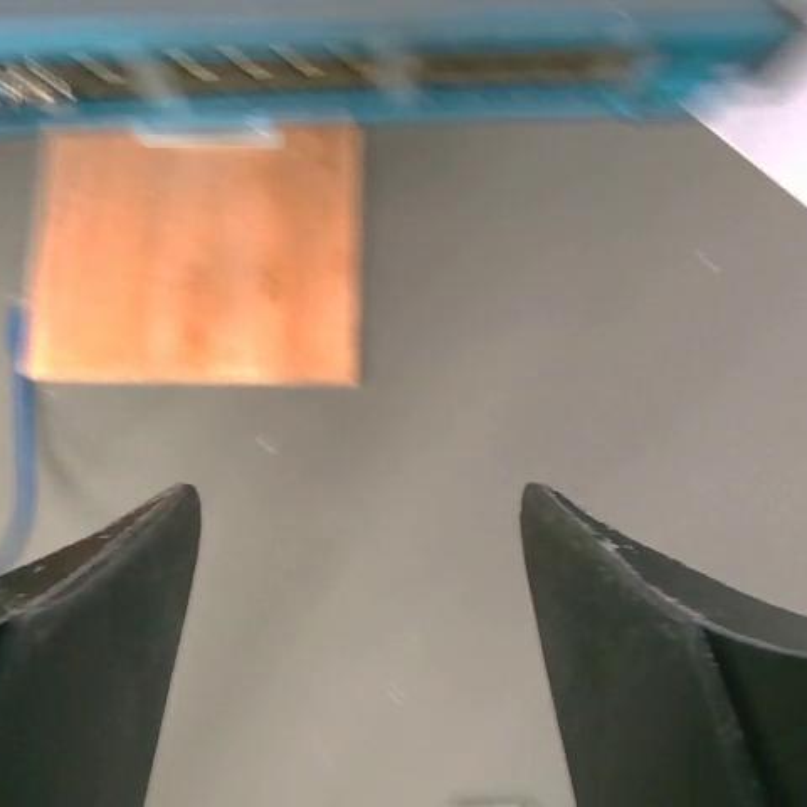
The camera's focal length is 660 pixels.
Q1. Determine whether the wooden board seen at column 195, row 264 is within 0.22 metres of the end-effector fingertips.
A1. no

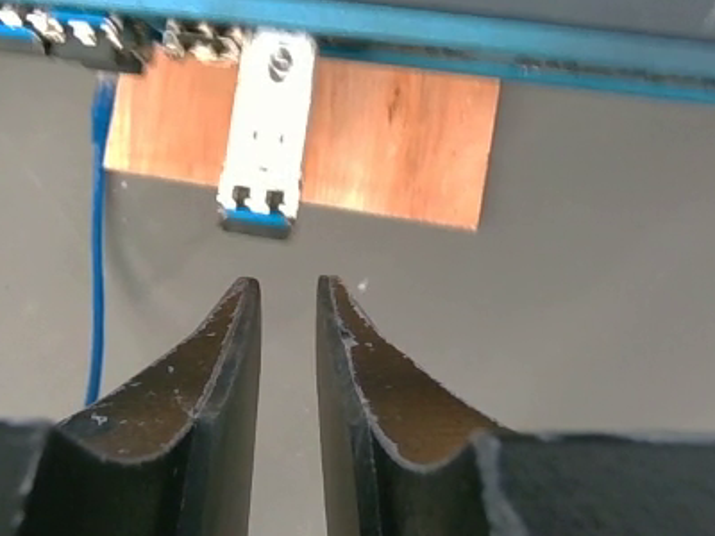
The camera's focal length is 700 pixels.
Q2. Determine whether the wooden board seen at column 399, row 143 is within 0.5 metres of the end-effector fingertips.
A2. yes

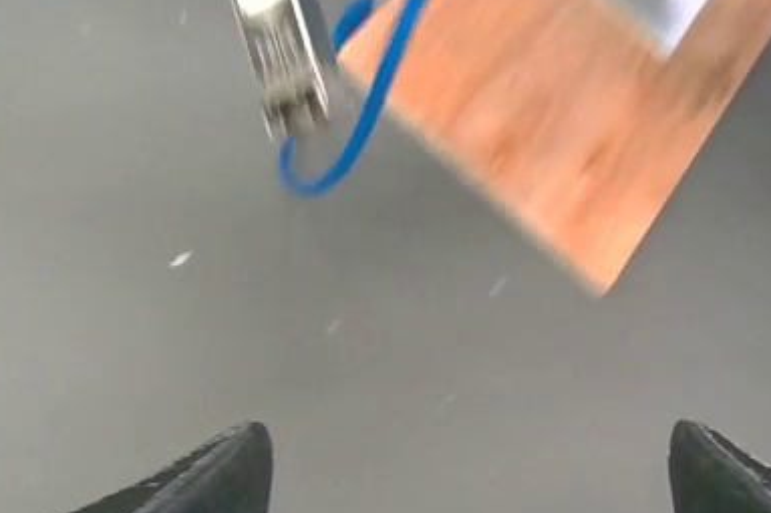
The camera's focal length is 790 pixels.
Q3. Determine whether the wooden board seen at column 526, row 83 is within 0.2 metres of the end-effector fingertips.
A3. no

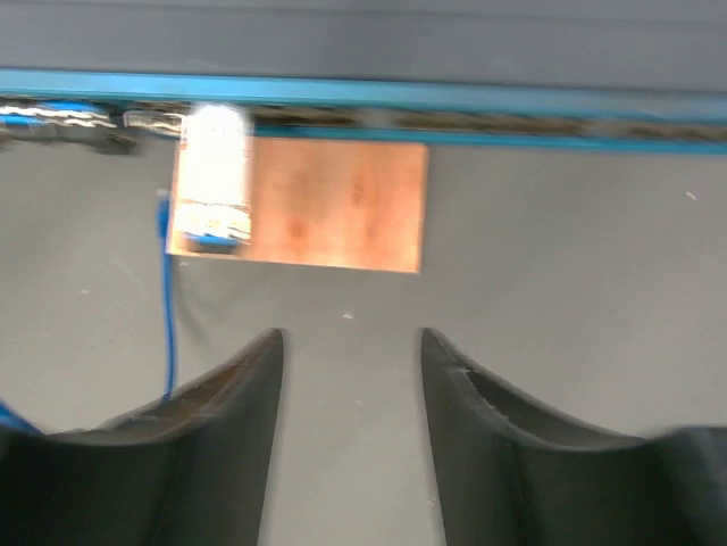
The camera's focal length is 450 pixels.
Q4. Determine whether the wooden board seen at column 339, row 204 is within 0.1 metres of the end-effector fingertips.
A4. no

